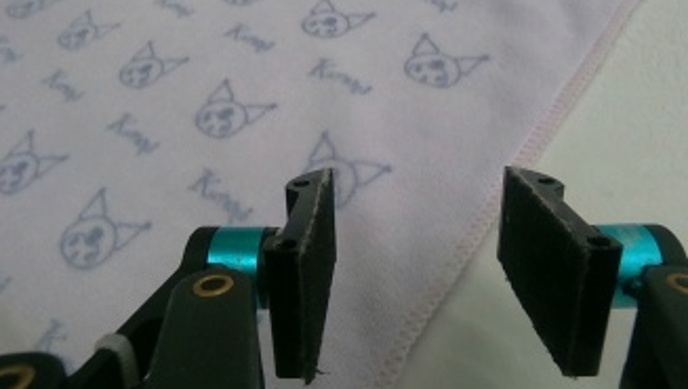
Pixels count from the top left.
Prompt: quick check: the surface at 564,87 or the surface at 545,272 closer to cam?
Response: The surface at 545,272.

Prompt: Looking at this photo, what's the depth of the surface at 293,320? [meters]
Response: About 0.073 m.

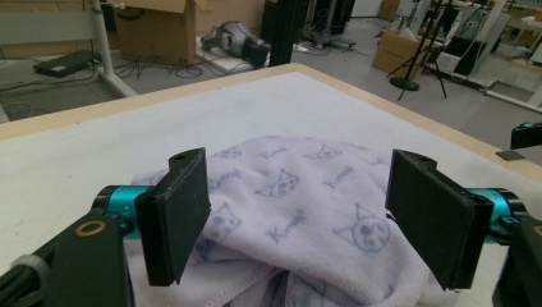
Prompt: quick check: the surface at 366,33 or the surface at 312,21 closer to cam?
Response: The surface at 312,21.

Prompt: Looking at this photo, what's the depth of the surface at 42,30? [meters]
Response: About 1.481 m.

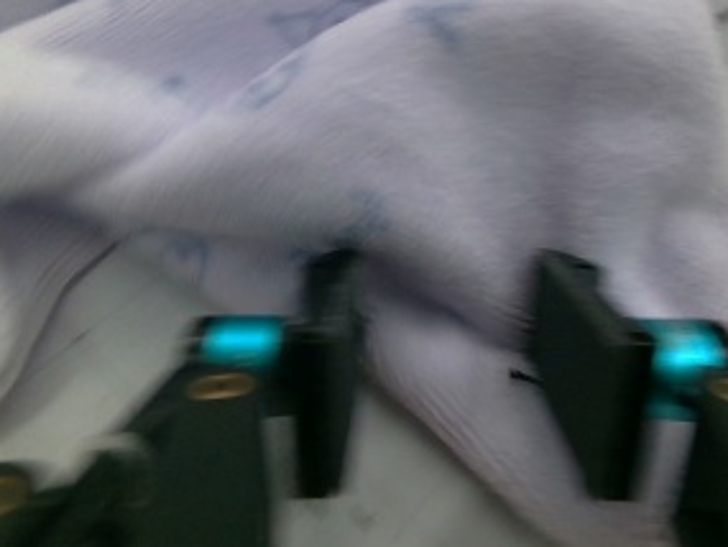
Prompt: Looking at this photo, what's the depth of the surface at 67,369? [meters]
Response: About 0.096 m.

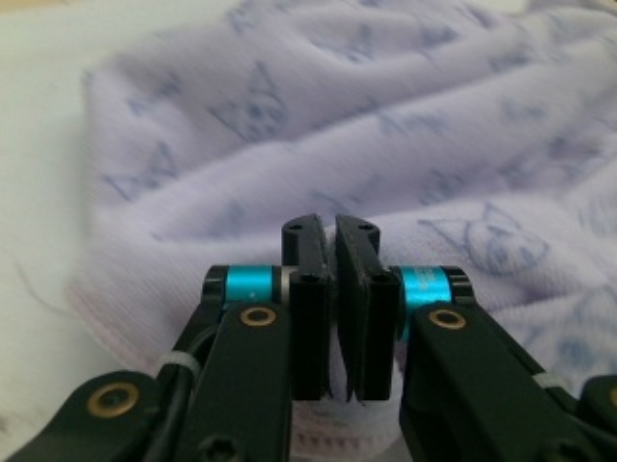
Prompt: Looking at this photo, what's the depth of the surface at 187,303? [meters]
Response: About 0.106 m.

